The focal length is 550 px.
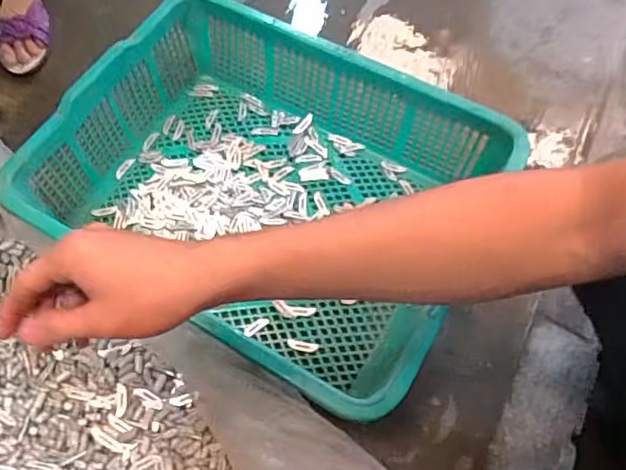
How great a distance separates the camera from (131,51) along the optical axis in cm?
66.8

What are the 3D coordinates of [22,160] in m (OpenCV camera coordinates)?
(-0.320, -0.082, 0.593)

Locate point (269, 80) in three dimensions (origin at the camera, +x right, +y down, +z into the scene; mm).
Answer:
(-59, -203, 744)

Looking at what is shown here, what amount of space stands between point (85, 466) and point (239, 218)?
32.0 cm

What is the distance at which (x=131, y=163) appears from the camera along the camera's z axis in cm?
72.1

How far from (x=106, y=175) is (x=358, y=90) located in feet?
1.10

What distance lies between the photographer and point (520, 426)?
588 mm

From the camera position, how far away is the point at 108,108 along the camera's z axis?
66.7 cm

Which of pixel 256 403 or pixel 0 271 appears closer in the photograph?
pixel 256 403

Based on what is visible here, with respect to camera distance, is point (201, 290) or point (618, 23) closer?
point (201, 290)

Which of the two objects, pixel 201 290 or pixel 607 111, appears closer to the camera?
pixel 201 290

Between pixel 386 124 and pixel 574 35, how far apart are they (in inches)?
15.28

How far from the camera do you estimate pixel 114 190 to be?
71.0 centimetres

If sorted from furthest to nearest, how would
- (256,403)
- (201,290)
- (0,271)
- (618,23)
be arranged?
(618,23)
(0,271)
(256,403)
(201,290)

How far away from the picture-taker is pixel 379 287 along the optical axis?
339 millimetres

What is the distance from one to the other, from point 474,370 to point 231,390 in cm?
28.3

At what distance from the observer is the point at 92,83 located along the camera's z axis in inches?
24.51

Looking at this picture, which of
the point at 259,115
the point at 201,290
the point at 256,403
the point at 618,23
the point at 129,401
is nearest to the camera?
the point at 201,290

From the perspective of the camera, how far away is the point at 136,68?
685 mm

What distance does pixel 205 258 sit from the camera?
31.5 cm

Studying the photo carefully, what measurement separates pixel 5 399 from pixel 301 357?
316 mm

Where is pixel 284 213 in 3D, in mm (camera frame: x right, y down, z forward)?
(-36, -25, 681)

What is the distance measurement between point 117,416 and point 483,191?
1.439ft
